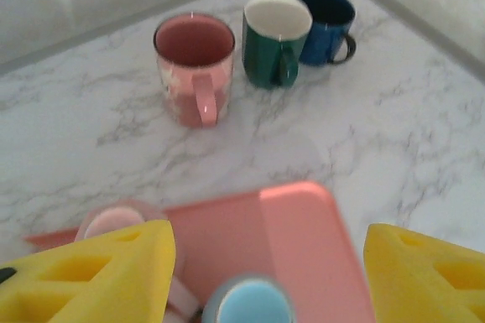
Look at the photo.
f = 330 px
If a tool sits on the right side of the handle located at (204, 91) in the camera's view and pushes it sideways, will the handle move away from the gripper?
Answer:
yes
If a portrait-mode effect kept the foreground crisp and blurred the background, which of the light blue mug located at (248, 308) or the pale pink mug located at (195, 44) would end up blurrier?
Answer:
the pale pink mug
Adding atmospheric haze in post, where far objects fade toward gray, which of the pale pink mug located at (195, 44) or the light blue mug located at (248, 308) would keep more of its original color?
Answer:
the light blue mug
If the robot's rightward approach in the camera view was meant to end in line with the handle, which error did it make, stopped short or overshot?
Answer:
overshot
